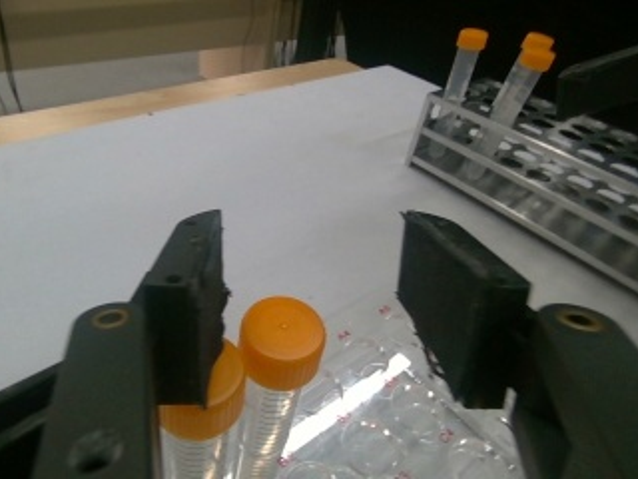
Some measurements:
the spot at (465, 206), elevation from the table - 0.00 metres
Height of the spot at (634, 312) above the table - 0.00 metres
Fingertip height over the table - 0.13 metres
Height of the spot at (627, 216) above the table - 0.04 metres
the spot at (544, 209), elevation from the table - 0.02 metres
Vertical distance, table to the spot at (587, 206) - 0.04 metres
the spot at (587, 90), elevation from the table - 0.14 metres
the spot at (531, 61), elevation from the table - 0.12 metres
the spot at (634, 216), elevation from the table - 0.05 metres
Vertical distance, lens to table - 0.20 metres
